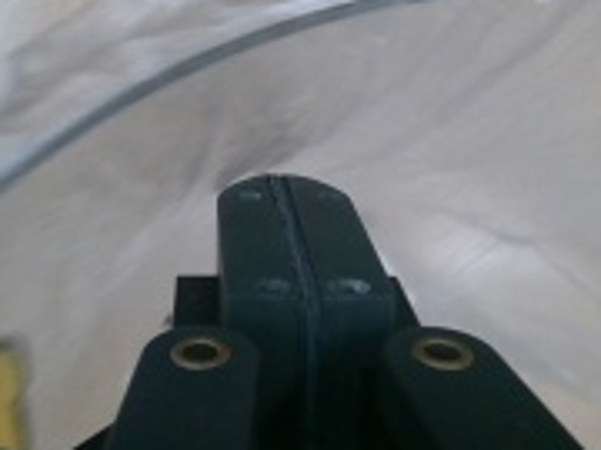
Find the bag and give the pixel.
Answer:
[585, 128]

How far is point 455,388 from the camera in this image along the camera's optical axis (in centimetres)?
7.0

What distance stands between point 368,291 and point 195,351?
0.022 m

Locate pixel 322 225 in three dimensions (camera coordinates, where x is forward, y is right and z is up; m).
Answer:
(0.103, 0.003, 0.000)

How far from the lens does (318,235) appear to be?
9.7 cm

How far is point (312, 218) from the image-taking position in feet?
0.346

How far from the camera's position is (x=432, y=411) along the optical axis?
67 millimetres

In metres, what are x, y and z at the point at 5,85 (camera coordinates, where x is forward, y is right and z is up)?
(0.211, -0.090, 0.043)

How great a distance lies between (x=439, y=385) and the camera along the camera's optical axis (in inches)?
2.79

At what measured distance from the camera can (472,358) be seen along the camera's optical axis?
0.248 ft

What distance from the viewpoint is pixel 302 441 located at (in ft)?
0.280

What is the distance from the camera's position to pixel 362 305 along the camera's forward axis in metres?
0.084

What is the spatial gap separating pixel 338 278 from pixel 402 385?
19mm
